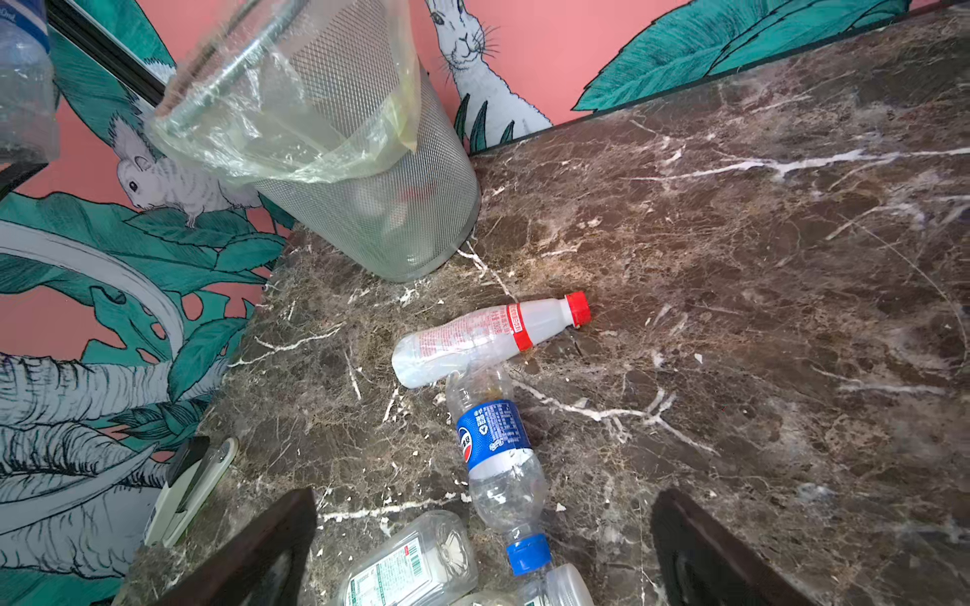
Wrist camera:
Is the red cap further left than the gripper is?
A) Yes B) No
B) No
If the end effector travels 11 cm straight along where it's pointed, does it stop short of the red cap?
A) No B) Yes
B) Yes
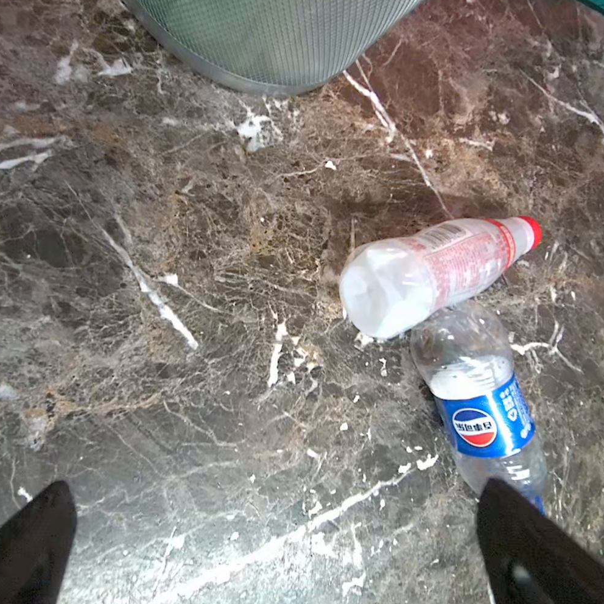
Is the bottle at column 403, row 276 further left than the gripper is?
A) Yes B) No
B) No
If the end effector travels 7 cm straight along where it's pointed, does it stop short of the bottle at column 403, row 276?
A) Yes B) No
A) Yes
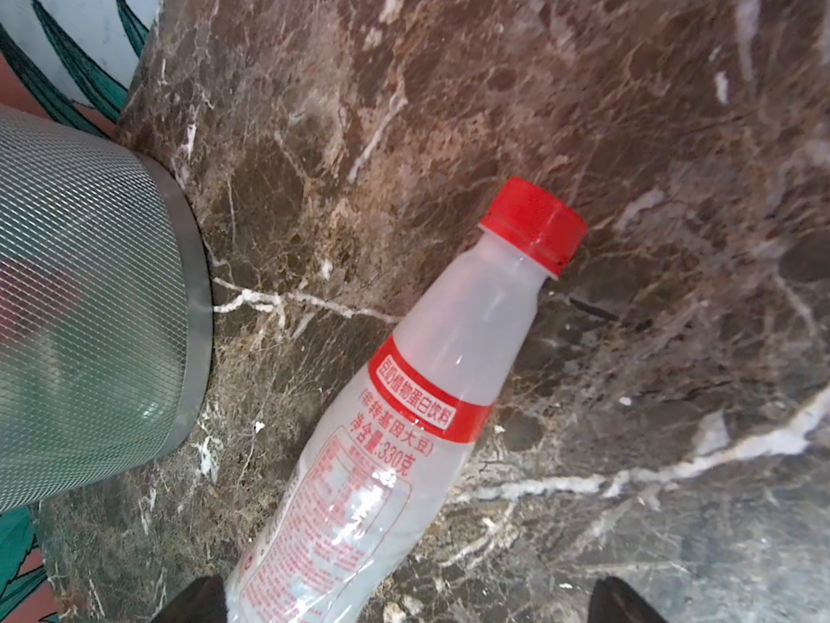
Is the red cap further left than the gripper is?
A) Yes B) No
B) No
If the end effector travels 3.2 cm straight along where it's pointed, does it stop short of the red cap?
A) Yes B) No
A) Yes
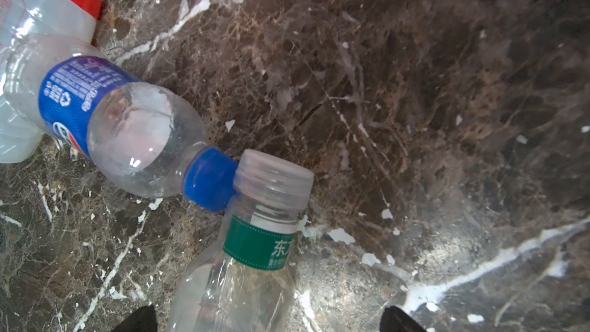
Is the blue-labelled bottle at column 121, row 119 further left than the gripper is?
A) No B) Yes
B) Yes
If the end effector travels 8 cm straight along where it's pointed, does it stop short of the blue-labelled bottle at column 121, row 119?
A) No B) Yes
A) No
